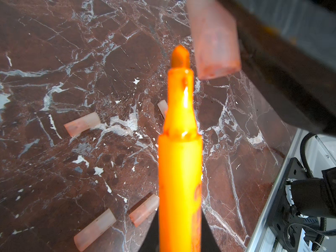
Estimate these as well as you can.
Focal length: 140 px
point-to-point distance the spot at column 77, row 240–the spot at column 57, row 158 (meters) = 0.081
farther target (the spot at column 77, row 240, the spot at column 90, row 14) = spot at column 90, row 14
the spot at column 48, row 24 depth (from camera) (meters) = 0.225
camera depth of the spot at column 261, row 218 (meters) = 0.242
